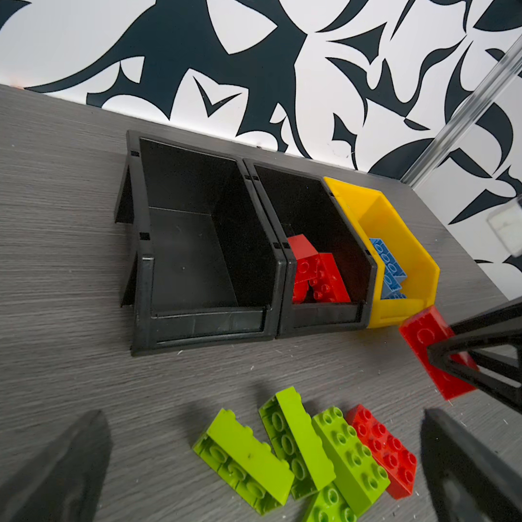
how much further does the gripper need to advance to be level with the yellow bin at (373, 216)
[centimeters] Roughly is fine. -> 39
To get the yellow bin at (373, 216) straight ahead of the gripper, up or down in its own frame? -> down
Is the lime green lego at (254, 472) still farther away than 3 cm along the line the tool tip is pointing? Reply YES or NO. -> YES
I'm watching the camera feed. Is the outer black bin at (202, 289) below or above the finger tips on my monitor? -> above
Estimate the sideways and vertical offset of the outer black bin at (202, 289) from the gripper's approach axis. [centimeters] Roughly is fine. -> left: 5, then down: 9
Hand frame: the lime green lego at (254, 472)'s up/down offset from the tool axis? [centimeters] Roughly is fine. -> down: 13
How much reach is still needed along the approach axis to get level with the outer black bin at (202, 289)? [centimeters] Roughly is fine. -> 21
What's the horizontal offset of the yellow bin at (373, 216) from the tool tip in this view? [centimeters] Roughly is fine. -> right: 18
